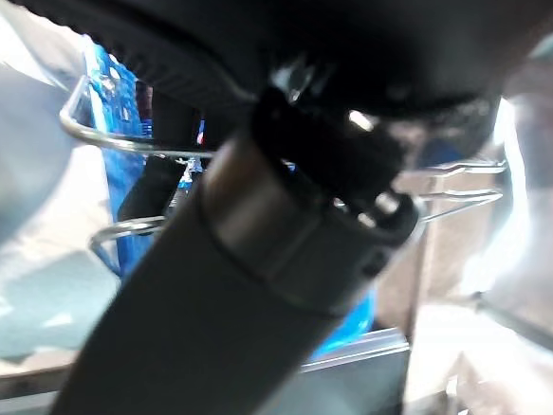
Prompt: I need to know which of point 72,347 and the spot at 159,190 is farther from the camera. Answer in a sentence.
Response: Between point 72,347 and the spot at 159,190, the one lying at greater depth is point 72,347.

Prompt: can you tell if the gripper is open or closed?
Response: no, i can't make out the gripper's fingers clearly enough to say.

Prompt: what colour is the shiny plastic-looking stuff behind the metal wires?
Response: it's bright blue.

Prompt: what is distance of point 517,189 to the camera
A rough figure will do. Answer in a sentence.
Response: The range from the camera to point 517,189 is 60 cm.

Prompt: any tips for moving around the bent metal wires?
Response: go slowly and avoid snagging them

